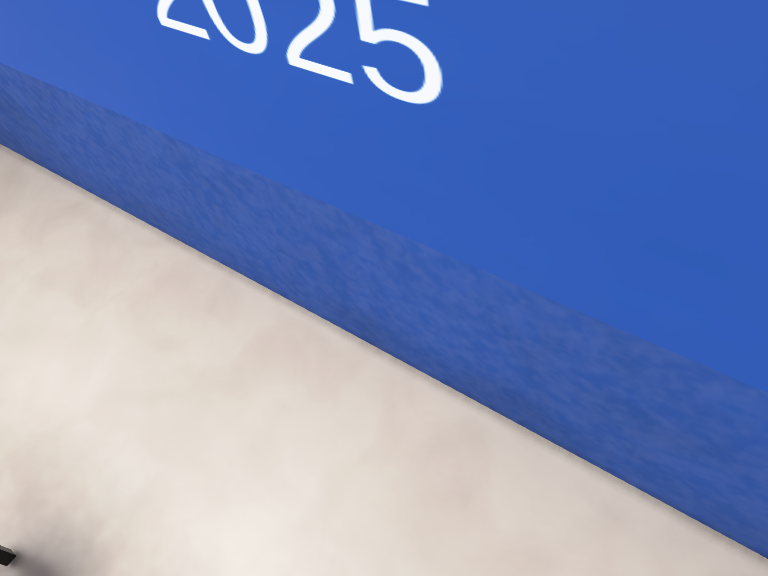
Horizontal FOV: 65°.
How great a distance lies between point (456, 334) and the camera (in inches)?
75.05

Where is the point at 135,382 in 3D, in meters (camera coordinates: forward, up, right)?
(2.483, -0.393, -1.033)

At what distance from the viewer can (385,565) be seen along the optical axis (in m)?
1.927

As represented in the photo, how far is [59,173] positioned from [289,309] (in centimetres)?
175.5

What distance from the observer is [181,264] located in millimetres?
2842

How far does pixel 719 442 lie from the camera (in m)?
1.488

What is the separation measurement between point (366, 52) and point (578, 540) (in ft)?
5.735

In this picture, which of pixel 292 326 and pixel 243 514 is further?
pixel 292 326

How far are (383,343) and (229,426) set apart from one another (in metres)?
0.673

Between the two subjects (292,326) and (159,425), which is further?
(292,326)

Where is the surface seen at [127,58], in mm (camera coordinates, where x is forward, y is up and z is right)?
(983, 377, -422)

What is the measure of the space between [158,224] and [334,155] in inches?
92.86

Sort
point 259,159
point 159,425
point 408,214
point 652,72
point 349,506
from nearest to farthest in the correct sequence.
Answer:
point 652,72 < point 408,214 < point 259,159 < point 349,506 < point 159,425

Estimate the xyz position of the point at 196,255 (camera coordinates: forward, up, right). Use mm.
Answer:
(2862, 156, -898)

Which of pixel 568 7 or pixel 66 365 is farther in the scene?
pixel 66 365

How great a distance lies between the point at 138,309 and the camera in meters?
2.715

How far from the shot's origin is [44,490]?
225.5 cm

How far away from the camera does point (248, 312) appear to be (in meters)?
2.614

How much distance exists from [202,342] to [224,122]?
1760mm

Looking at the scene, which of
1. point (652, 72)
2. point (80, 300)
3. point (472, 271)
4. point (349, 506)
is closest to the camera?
point (652, 72)

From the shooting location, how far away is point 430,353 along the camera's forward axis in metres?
2.140

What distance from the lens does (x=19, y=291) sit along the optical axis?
9.484ft

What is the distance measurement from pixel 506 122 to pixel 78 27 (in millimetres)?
801
